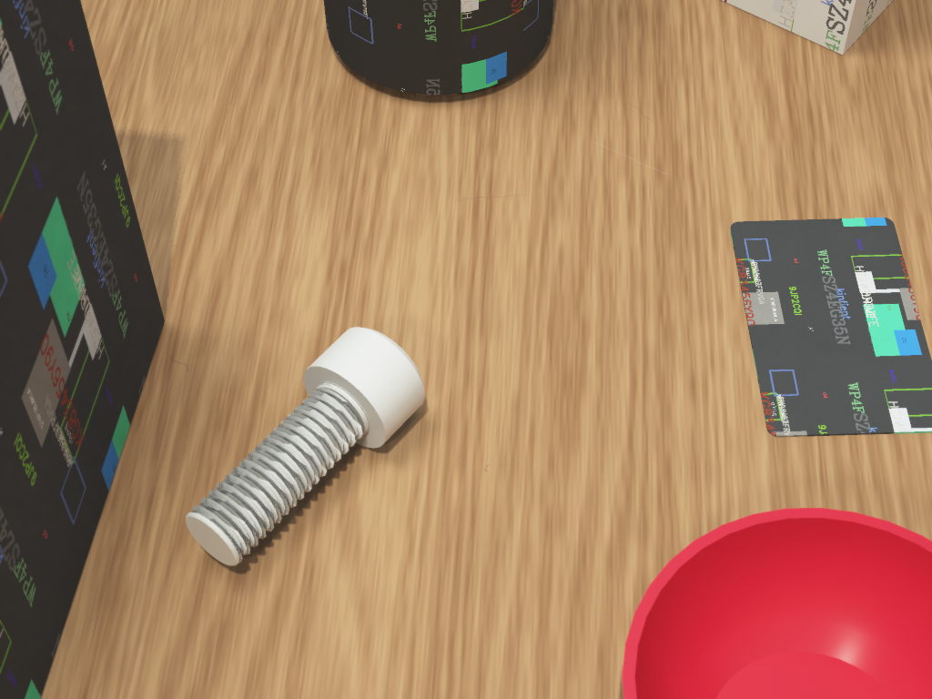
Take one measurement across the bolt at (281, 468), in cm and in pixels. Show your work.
Physical size ≈ 7.8 cm
Endpoints: (203, 547), (402, 349)
Size in pixels = √((402 − 203)² + (547 − 349)²) = 281 px
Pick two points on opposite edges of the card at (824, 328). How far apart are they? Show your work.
Physical size ≈ 5.5 cm
Endpoints: (751, 342), (918, 311)
Size in pixels = √((918 − 751)² + (342 − 311)²) = 170 px
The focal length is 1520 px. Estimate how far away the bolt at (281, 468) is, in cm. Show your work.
Distance = focal length × physical size / size in pixels = 1520 × 7.8 / 281 = 42.2 cm
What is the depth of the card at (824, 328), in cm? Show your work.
Distance = focal length × physical size / size in pixels = 1520 × 5.5 / 170 = 49.2 cm
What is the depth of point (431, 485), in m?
0.441
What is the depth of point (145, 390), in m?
0.463
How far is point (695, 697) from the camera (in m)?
0.392
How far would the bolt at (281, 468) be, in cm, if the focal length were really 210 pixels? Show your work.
Distance = focal length × physical size / size in pixels = 210 × 7.8 / 281 = 5.8 cm
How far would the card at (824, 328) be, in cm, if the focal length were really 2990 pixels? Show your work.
Distance = focal length × physical size / size in pixels = 2990 × 5.5 / 170 = 96.7 cm
